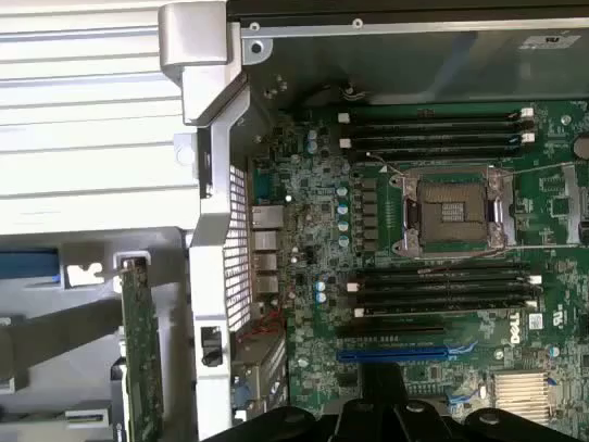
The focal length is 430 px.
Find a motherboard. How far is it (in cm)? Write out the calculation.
Location: (442, 241)
Endpoints: (437, 105), (437, 401)
Apparent size = 401 - 105 = 296 px
Real size ≈ 24.6 cm
Distance from the camera = focal length × real size / apparent size = 430 × 24.6 / 296 = 35.7 cm
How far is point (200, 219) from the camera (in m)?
0.218
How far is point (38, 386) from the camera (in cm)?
36.8
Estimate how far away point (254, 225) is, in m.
0.327
